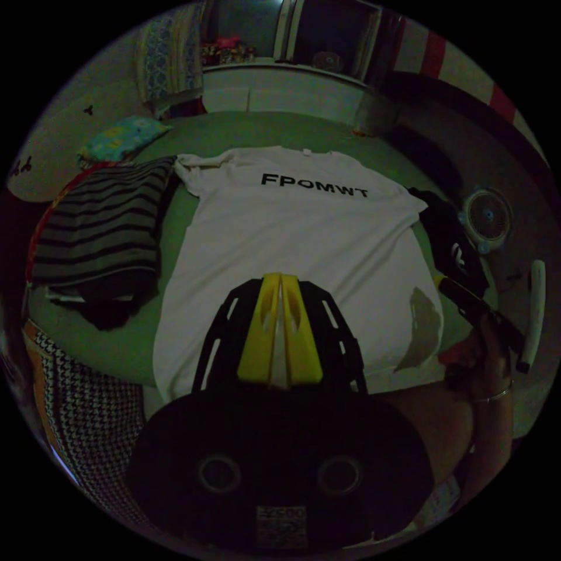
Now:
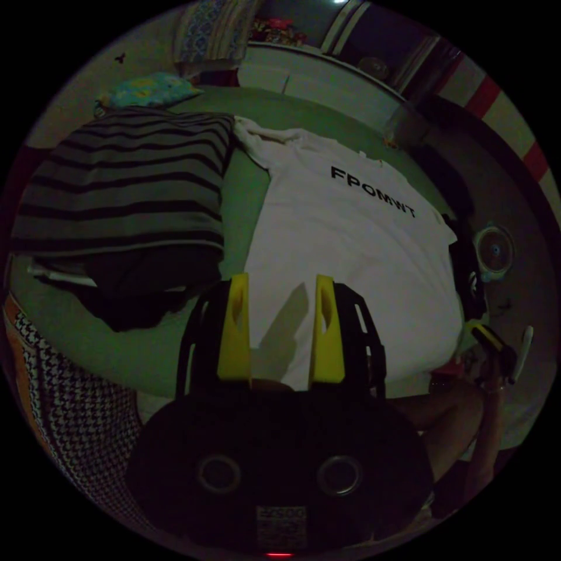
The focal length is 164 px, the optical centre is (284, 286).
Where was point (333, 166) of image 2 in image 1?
[266, 173]
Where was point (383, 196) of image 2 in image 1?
[324, 186]
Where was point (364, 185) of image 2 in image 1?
[300, 181]
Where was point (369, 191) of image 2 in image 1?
[306, 185]
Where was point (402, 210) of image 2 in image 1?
[350, 193]
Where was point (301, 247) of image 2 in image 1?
[215, 256]
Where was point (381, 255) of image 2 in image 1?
[306, 245]
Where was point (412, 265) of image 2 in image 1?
[353, 249]
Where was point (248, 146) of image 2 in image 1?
[184, 181]
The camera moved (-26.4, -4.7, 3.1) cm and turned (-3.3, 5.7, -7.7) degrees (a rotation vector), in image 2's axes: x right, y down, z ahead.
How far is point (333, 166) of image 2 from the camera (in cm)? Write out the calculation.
In image 1: (266, 173)
Lens distortion: too large to triangulate
Estimated depth ≈ 53.0 cm
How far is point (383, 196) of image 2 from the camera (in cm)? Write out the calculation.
In image 1: (324, 186)
Lens distortion: too large to triangulate
Estimated depth ≈ 56.8 cm
